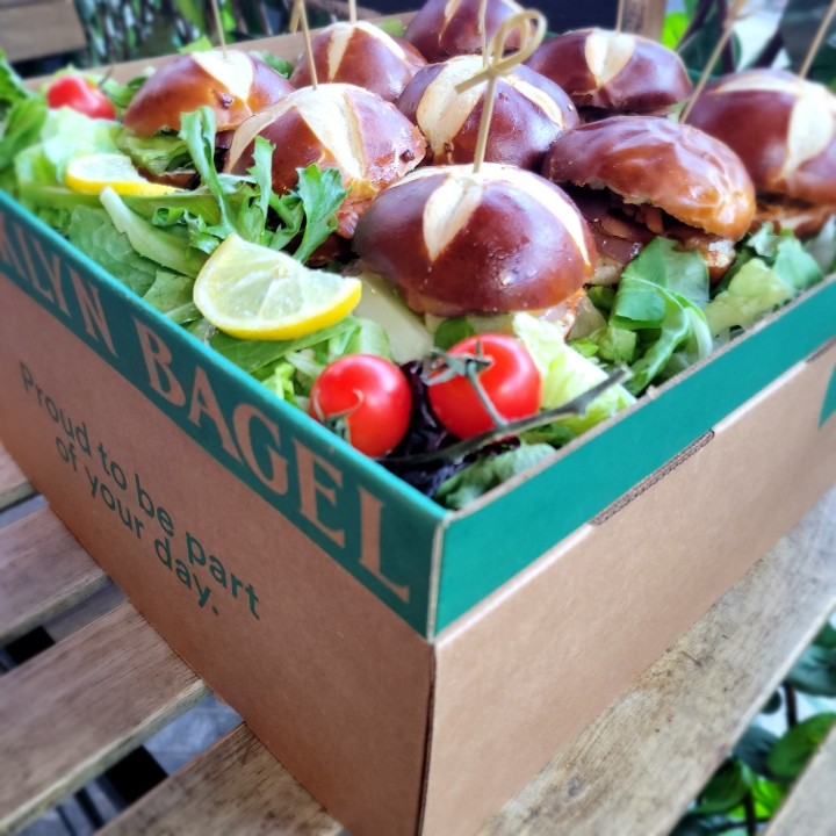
foreground pick, the wooden skewer located at 503,67 vs point 722,692: wooden skewer located at 503,67
the pretzel bun located at 477,242 camera range (centimeters): 37.9
camera range to the slider sandwich located at 654,188 (centimeters): 41.7
